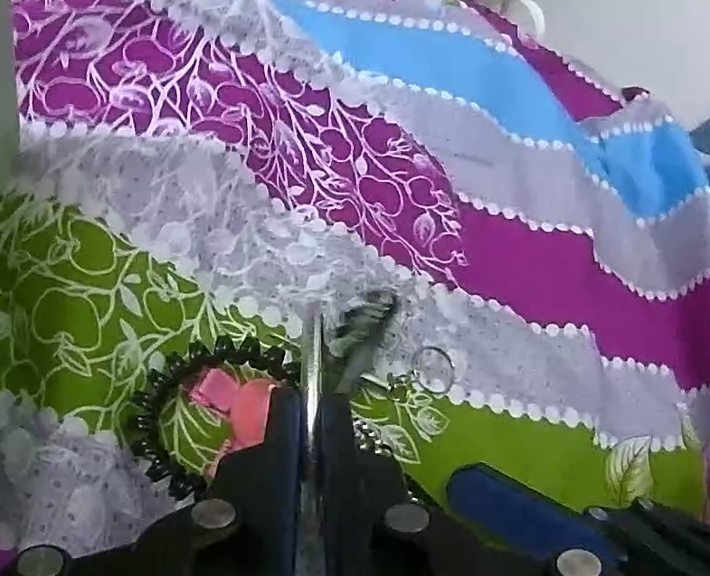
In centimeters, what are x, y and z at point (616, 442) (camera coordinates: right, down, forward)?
(13.3, 7.9, 25.3)

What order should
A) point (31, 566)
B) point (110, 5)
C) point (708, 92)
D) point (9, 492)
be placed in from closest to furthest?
point (31, 566) < point (9, 492) < point (110, 5) < point (708, 92)

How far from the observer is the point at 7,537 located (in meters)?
0.110

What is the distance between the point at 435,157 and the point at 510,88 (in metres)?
0.086

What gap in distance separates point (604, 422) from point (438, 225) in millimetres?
132

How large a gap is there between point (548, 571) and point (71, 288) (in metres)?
0.138

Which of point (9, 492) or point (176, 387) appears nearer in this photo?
point (9, 492)

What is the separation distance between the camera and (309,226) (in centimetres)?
21.5

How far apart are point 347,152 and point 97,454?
0.542 feet

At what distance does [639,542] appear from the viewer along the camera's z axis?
0.460 feet

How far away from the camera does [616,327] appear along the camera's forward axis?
292 millimetres

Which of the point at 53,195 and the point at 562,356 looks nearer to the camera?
the point at 53,195

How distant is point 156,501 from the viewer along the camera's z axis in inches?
5.42

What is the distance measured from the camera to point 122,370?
0.145 metres

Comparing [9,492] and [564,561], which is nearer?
[564,561]

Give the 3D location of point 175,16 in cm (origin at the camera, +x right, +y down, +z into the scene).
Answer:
(-7.4, -11.4, 20.6)

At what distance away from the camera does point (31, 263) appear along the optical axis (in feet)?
0.473

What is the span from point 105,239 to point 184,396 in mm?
53

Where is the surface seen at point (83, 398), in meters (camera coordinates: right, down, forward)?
(-0.071, 0.030, 0.133)

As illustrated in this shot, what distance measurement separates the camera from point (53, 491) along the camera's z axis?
119 millimetres

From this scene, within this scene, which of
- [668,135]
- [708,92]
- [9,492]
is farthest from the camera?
[708,92]

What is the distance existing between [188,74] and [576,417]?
0.216 meters

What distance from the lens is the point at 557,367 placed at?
0.767 feet
